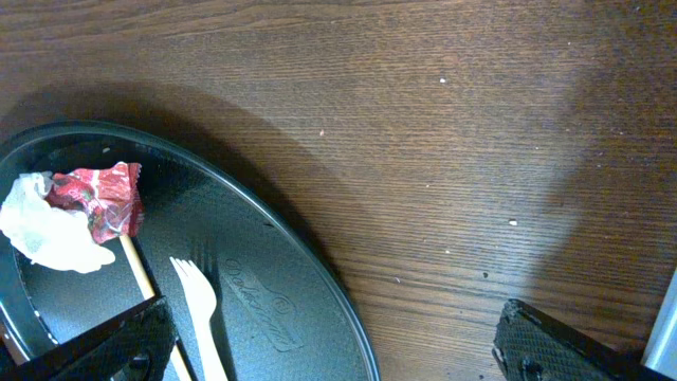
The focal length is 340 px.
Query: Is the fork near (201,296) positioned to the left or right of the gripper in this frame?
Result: left
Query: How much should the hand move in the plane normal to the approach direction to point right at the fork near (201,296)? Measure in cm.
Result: 10.0 centimetres to the left; 10.6 centimetres down
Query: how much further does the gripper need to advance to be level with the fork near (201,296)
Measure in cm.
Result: 12.4 centimetres
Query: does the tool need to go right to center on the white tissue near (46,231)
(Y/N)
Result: N
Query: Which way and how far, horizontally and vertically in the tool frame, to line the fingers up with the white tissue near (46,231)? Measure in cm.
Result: 20.5 centimetres to the left; 5.5 centimetres down
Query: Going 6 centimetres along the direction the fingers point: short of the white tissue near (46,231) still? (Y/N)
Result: Y
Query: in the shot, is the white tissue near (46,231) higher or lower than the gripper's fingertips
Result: higher
